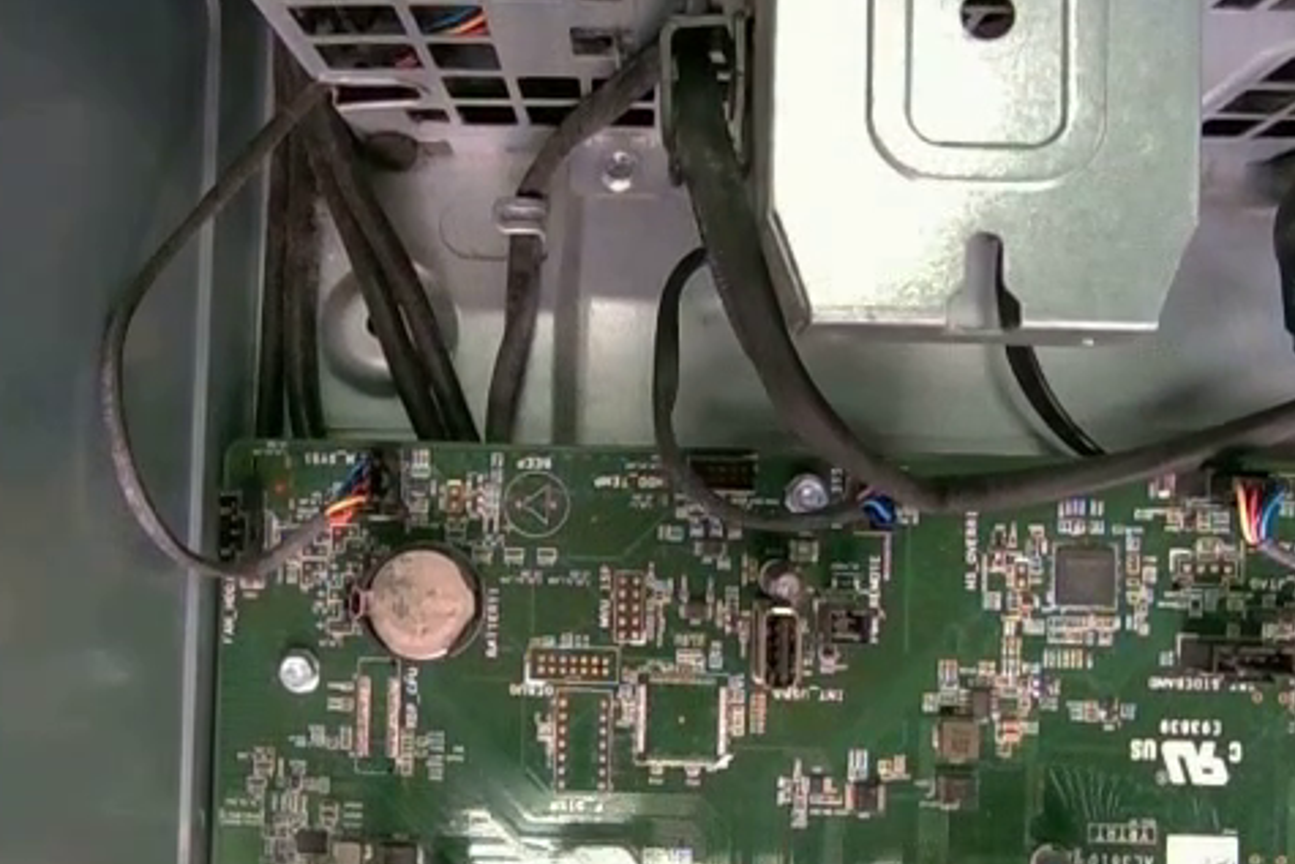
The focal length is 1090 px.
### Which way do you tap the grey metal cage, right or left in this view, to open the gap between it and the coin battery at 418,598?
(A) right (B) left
(A)

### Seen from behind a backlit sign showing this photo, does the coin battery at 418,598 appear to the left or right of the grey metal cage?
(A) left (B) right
(B)

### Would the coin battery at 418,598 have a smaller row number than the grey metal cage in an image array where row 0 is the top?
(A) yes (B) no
(B)

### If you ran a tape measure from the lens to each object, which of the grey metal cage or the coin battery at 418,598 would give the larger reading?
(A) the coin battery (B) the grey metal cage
(A)

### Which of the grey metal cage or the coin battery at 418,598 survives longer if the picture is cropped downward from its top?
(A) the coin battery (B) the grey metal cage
(A)

